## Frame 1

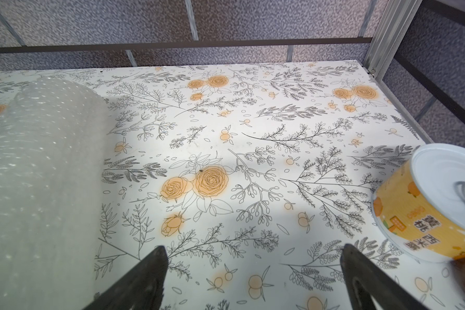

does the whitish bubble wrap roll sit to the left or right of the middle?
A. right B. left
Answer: B. left
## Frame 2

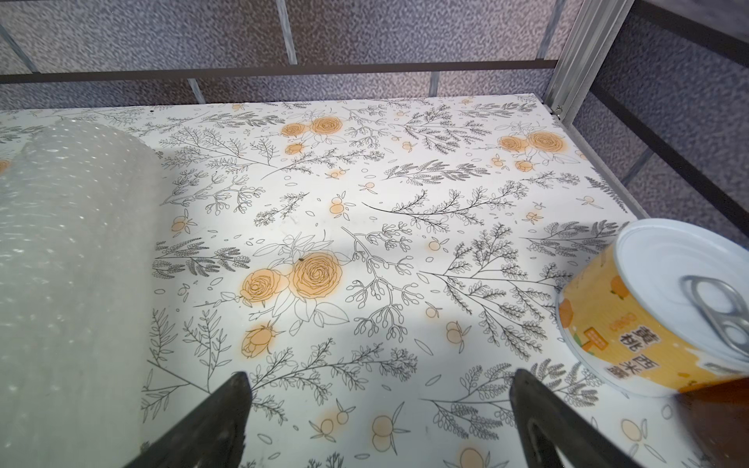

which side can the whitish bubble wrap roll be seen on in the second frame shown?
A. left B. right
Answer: A. left
